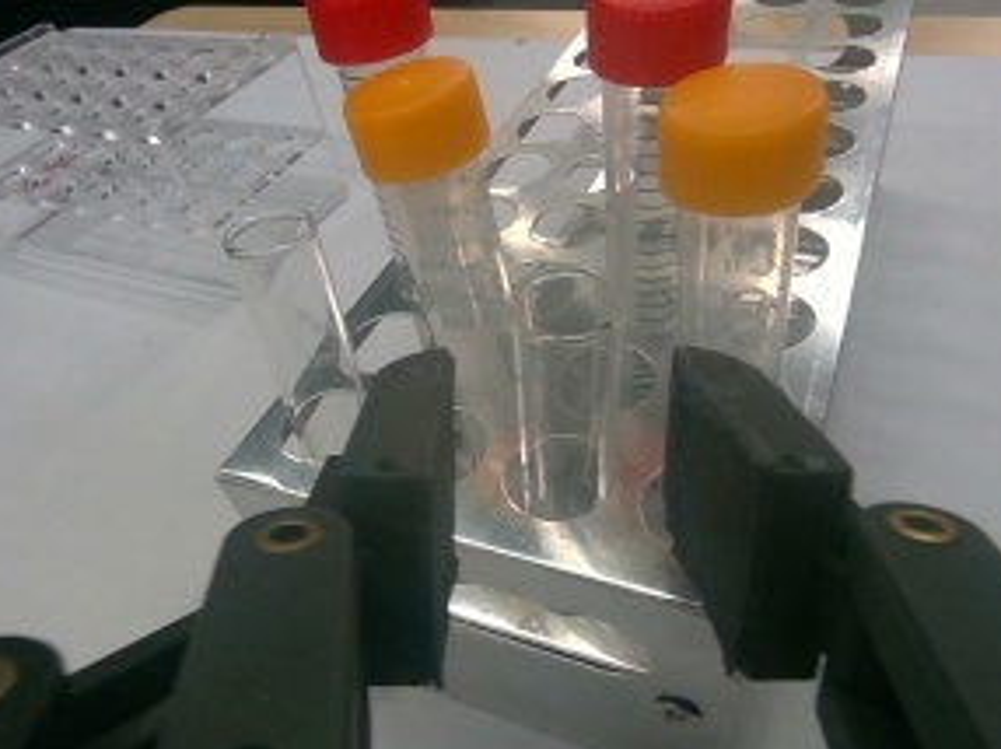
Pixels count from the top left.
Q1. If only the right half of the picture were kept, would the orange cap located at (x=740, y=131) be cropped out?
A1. no

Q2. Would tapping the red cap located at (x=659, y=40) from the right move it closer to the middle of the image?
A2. yes

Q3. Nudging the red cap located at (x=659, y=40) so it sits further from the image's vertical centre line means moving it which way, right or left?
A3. right

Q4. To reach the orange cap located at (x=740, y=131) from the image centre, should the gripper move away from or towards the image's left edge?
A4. away from

